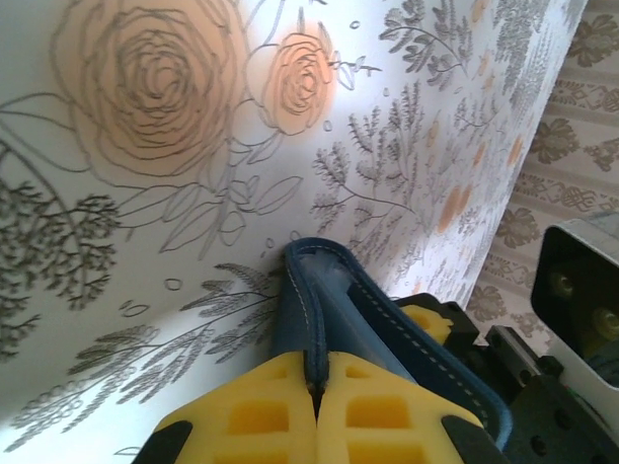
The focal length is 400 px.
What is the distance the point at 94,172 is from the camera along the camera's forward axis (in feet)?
0.23

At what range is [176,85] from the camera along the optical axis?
7.6 centimetres

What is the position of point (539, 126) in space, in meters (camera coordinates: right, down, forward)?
(0.349, -0.161, 0.594)

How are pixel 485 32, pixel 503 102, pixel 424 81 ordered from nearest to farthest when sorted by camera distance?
pixel 424 81
pixel 485 32
pixel 503 102

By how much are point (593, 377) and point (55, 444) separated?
0.571 ft

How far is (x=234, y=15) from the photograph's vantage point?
0.08 metres

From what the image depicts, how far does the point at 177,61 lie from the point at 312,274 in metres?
0.07

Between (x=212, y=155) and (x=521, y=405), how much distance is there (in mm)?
147

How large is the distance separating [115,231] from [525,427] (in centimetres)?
15.8

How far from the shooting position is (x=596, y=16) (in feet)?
1.76

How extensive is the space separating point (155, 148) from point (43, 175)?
0.81 inches

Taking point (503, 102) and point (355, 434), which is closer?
point (355, 434)

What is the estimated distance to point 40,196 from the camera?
0.207 feet

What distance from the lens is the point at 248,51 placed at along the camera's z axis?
3.41 inches

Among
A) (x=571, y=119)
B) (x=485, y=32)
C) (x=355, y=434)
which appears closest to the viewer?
(x=355, y=434)

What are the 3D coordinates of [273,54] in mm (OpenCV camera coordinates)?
(-9, -42, 93)

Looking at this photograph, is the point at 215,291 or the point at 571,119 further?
the point at 571,119

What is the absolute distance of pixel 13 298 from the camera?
6.5 cm

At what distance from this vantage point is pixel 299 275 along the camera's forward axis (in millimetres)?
110

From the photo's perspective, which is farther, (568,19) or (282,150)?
(568,19)

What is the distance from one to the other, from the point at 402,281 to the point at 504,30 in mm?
170

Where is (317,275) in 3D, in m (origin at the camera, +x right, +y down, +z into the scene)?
(0.002, 0.013, 0.119)

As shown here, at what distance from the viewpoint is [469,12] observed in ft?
0.61
